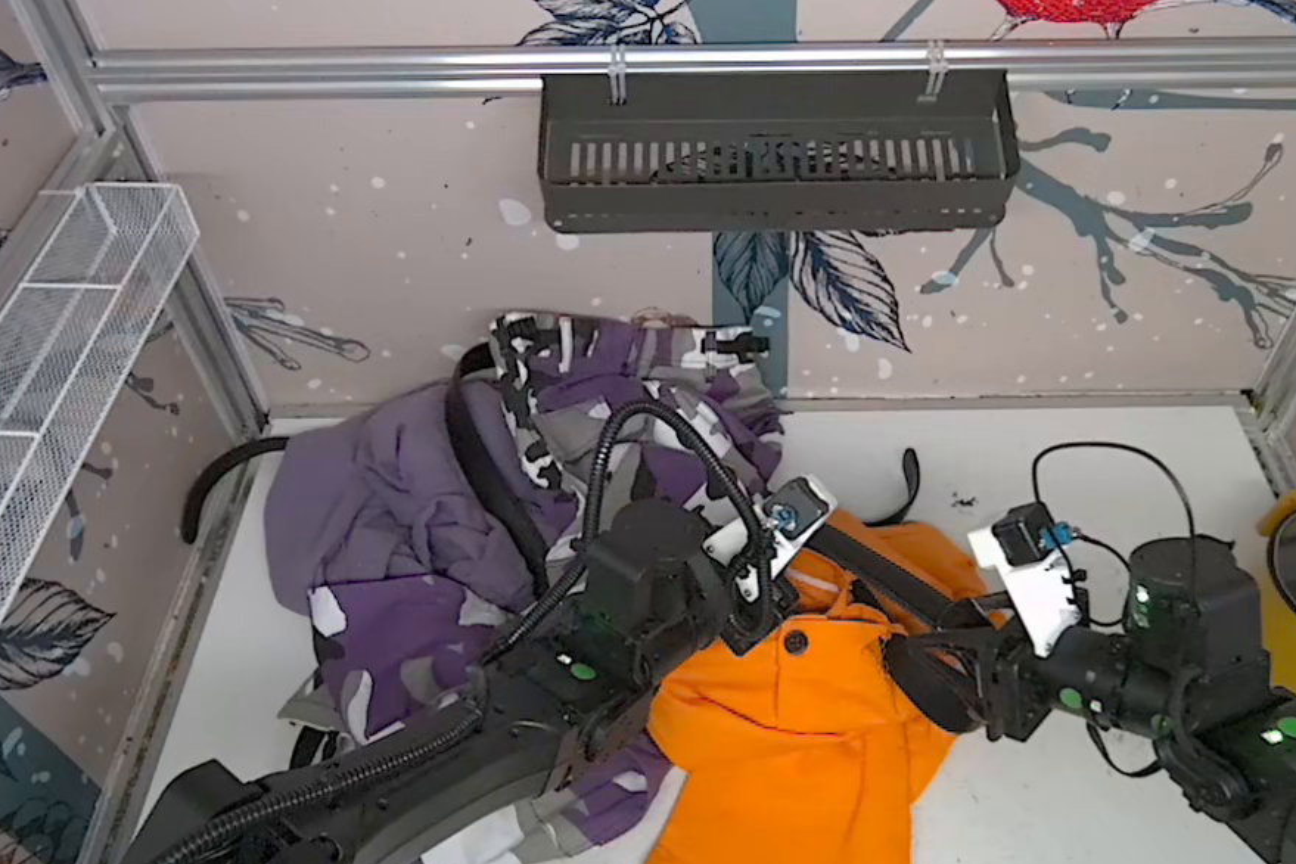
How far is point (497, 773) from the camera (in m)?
0.57
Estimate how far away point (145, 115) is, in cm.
100.1
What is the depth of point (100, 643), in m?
1.00
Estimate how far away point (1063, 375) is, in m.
1.26
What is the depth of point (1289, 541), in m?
0.96
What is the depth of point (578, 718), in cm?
60.9
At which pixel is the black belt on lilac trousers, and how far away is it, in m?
(195, 496), 1.163 m
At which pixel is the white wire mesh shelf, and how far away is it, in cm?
(74, 295), 89.1 cm
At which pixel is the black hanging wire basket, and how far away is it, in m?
(621, 152), 0.958 m
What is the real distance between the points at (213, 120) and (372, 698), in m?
0.57
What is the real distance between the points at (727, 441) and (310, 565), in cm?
42.8
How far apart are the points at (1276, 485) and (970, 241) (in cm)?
44.1
